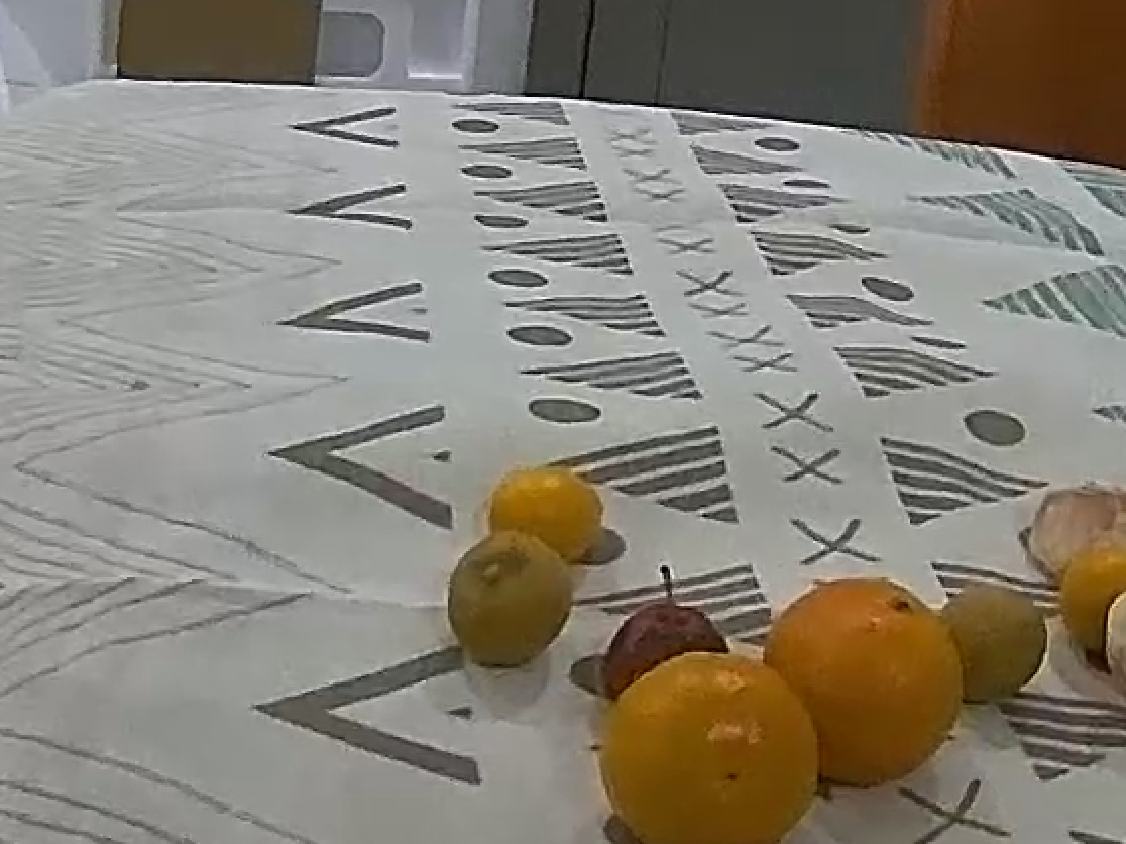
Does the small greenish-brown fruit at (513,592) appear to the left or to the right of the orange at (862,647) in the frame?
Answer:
Left.
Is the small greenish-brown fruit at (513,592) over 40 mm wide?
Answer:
Nope.
